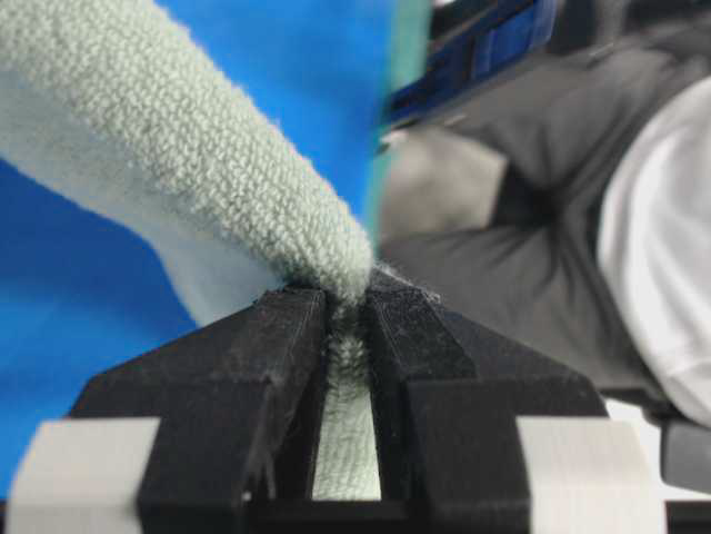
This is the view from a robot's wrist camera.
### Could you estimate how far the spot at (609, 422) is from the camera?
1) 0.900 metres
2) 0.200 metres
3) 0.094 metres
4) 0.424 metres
3) 0.094 metres

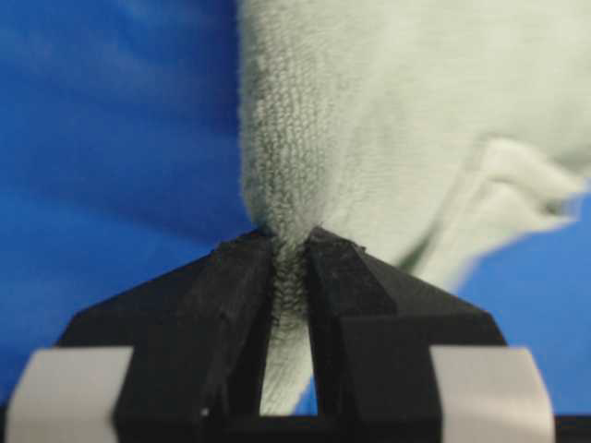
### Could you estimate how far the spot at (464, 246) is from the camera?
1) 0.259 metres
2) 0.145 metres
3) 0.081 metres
1) 0.259 metres

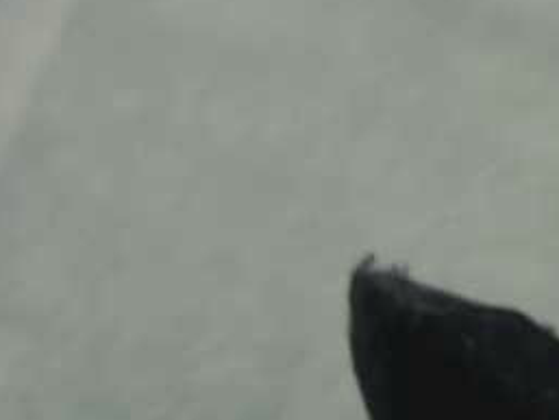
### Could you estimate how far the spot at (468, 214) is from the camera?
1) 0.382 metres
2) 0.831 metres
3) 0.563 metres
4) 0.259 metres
4) 0.259 metres

